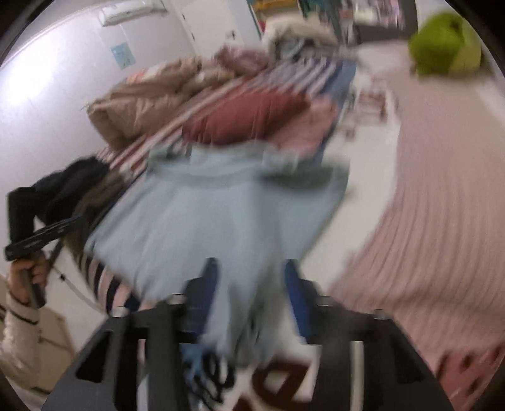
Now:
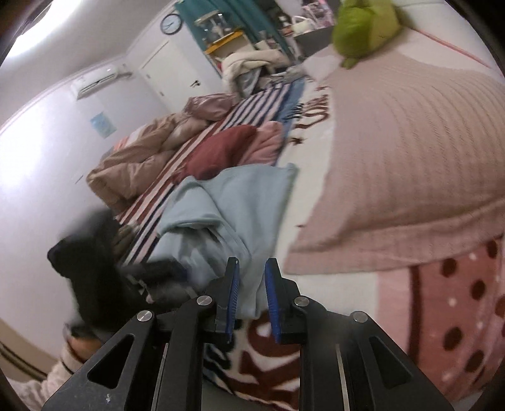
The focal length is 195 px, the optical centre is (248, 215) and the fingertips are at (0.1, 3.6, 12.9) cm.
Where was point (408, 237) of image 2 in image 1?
[459, 321]
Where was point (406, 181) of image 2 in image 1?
[489, 262]
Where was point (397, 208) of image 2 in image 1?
[467, 292]
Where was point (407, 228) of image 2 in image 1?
[462, 313]
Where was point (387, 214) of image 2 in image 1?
[456, 295]
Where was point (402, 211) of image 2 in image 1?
[471, 297]
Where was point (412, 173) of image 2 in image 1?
[496, 252]
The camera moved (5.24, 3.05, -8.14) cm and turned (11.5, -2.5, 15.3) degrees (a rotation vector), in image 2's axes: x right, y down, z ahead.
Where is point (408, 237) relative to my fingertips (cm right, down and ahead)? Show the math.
In image 1: (459, 321)
Lens distortion: too large to triangulate
Depth ≈ 12.5 cm
Right of the camera ≈ 13.7 cm
Down from the camera ≈ 1.9 cm
From the fingertips = (right, down, depth) − fingertips = (13.7, 1.9, 12.5) − (0.1, 3.6, 12.9) = (13.6, -1.7, -0.4) cm
Between the fingers? no
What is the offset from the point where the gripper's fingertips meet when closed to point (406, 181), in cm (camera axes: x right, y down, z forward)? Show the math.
In image 1: (489, 262)
Lens distortion: too large to triangulate
Depth ≈ 12.1 cm
Right of the camera ≈ 13.1 cm
Down from the camera ≈ -2.8 cm
From the fingertips = (right, down, depth) − fingertips = (13.1, -2.8, 12.1) − (0.1, 3.6, 12.9) = (13.0, -6.4, -0.8) cm
Between the fingers? no
